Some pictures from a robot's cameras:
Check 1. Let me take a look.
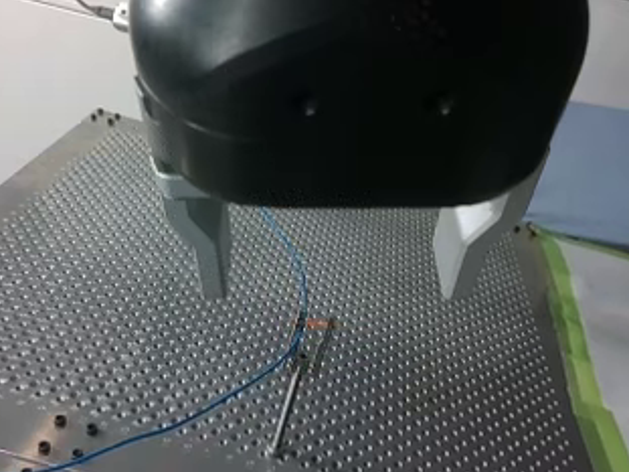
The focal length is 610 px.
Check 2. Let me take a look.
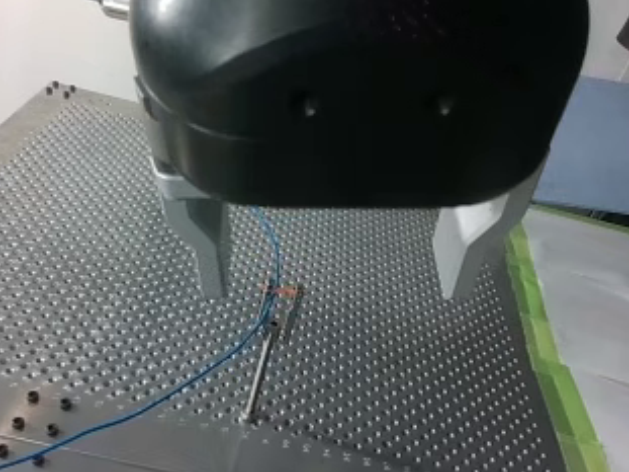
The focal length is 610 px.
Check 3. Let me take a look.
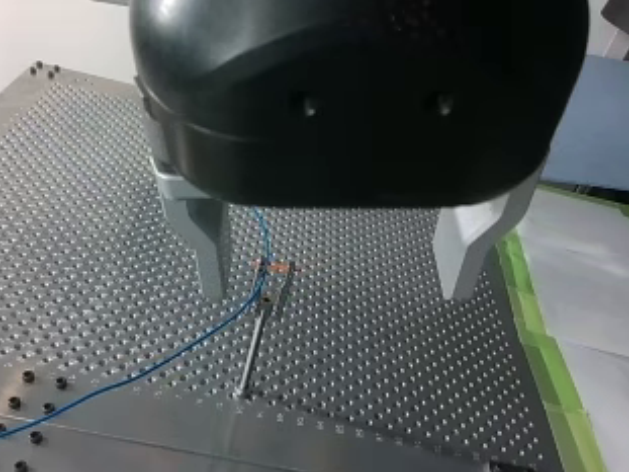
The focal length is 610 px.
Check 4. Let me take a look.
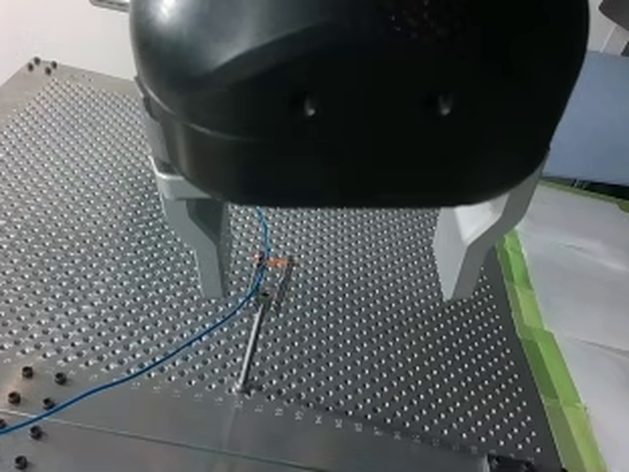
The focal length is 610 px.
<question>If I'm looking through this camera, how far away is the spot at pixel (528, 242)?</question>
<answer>Around 0.982 m.</answer>
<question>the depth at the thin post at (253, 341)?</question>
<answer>About 0.568 m from the camera.</answer>
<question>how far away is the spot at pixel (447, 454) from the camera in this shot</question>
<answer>That's 0.602 m.</answer>
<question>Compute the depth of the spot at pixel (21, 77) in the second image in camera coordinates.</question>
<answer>The depth is 1.563 m.</answer>
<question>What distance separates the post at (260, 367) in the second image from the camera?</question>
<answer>I'd say 0.556 m.</answer>
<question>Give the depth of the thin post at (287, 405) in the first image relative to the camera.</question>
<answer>It's 0.548 m away.</answer>
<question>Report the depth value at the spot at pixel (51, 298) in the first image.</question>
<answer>The depth is 0.680 m.</answer>
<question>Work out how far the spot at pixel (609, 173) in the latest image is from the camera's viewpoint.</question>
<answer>The depth is 1.216 m.</answer>
